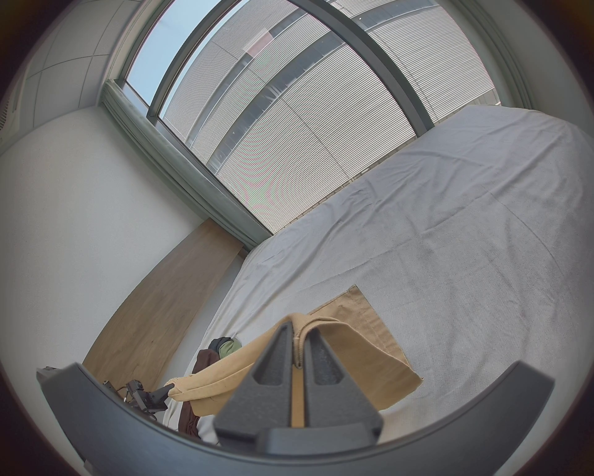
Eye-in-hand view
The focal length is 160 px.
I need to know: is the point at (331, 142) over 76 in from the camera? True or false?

false

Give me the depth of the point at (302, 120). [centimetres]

Somewhere near 88 cm.

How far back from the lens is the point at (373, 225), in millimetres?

About 472 mm.

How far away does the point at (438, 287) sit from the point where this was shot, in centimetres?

I'd estimate 21 cm.

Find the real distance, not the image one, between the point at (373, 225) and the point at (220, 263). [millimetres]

The distance is about 1092 mm.

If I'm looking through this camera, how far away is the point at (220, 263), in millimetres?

Roughly 1150 mm from the viewpoint.

